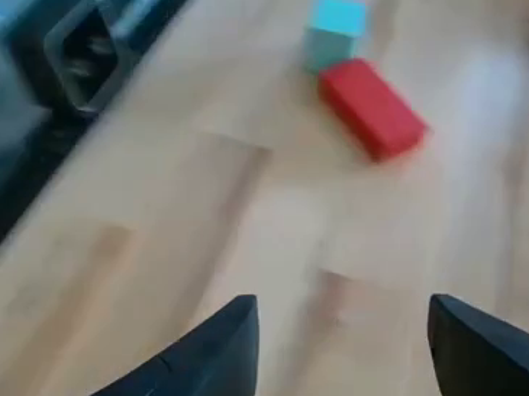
If the gripper were to line up with the red block near 368,106, would it shift left or right? right
you're the gripper. is the teal cube near 335,29 less than 30 cm from your fingertips? Yes.
How much more must the gripper move forward for its fingers to be level with the red block near 368,106 (cm)? Leave out the unit. 16.2
Vertically, in the gripper's view, how far is the red block near 368,106 from the jaws' center line (cm)? Leave out the unit. Positive means up. +3.0
